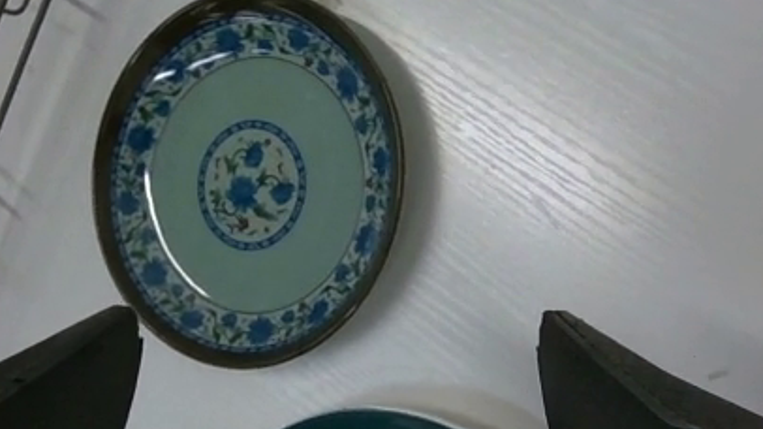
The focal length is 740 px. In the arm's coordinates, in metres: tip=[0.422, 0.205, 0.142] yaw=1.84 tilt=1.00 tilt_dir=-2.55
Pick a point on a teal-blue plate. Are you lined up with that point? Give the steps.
Teal-blue plate: pixel (249, 170)
Spot straight below the gripper: (507, 301)
Gap right in the picture ≈ -0.108 m
Gap up in the picture ≈ 0.052 m
Picture right, in the arm's axes = (cos(yaw), sin(yaw)) = (cos(1.84), sin(1.84)) = (-0.266, 0.964)
Picture up, in the arm's axes = (-sin(yaw), cos(yaw)) = (-0.964, -0.266)
Move = gap right × picture right + gap up × picture up = -0.108 × (-0.266, 0.964) + 0.052 × (-0.964, -0.266) = (-0.021, -0.118) m
New position = tip + move = (0.422, 0.205) + (-0.021, -0.118) = (0.401, 0.087) m
Distance to move = √((-0.021)² + (-0.118)²) = 0.120 m
Lined up (within 0.02 m)? 0.120 ≥ 0.02, so no
